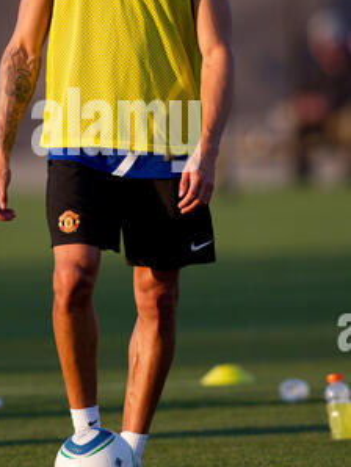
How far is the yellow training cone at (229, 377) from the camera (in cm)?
929.7
